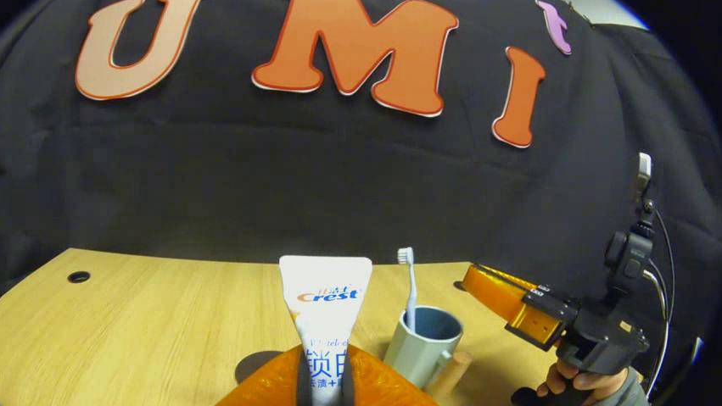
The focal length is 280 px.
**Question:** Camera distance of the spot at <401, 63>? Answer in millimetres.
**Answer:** Roughly 461 millimetres from the viewpoint.

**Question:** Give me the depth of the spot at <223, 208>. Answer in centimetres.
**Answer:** Maybe 46.1 centimetres.

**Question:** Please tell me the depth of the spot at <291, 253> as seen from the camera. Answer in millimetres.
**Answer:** It's 556 millimetres away.

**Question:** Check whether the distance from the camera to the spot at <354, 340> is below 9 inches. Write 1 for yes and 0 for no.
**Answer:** 0

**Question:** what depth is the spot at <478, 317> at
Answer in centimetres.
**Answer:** I'd say 51.4 centimetres.

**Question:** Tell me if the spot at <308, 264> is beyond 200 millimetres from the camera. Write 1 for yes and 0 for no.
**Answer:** 0

